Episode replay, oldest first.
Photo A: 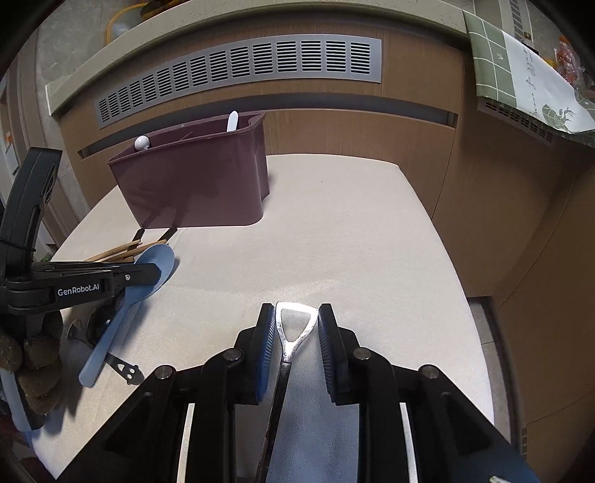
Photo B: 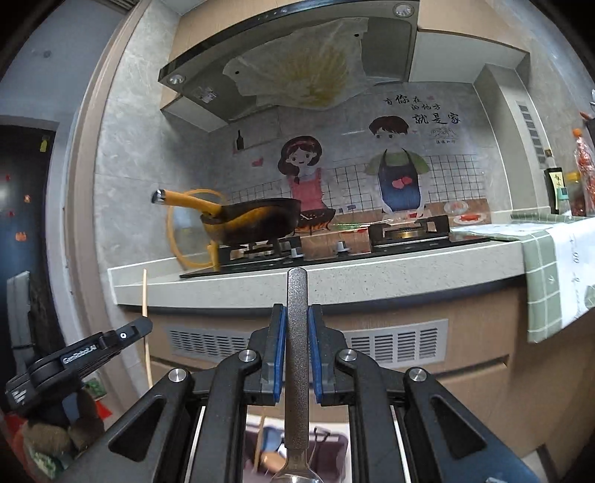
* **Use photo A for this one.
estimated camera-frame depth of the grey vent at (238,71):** 270 millimeters
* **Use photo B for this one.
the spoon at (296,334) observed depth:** 114 millimeters
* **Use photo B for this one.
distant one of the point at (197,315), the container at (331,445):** the point at (197,315)
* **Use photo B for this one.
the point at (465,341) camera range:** 279 millimeters
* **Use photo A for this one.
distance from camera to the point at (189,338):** 147 millimeters
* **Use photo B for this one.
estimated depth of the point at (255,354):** 80 millimeters
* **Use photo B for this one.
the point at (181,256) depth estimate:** 753 millimeters
